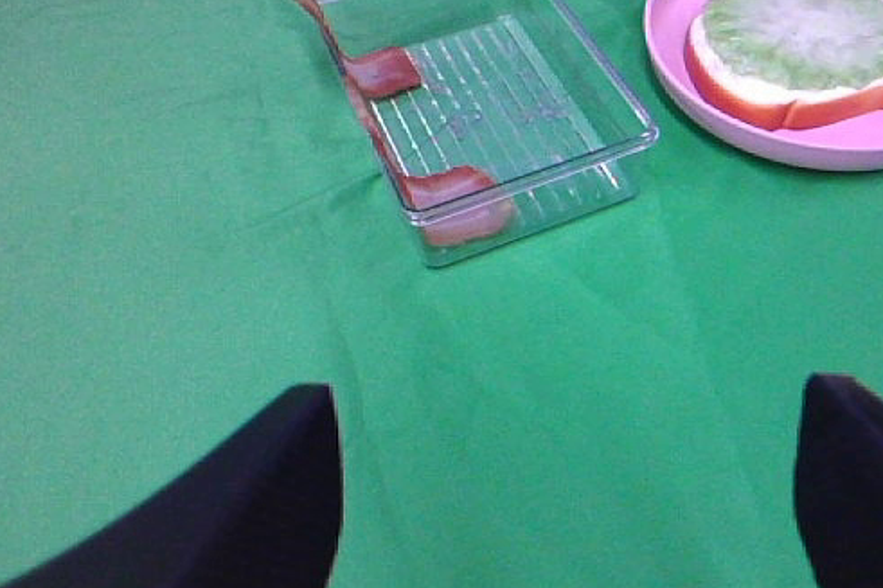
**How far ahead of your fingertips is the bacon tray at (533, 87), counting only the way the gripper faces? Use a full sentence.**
The fingertips would draw level with the bacon tray at (533, 87) after a forward move of 41.9 cm.

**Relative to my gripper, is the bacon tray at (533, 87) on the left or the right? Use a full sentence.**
Relative to my fingers, the bacon tray at (533, 87) is on my left.

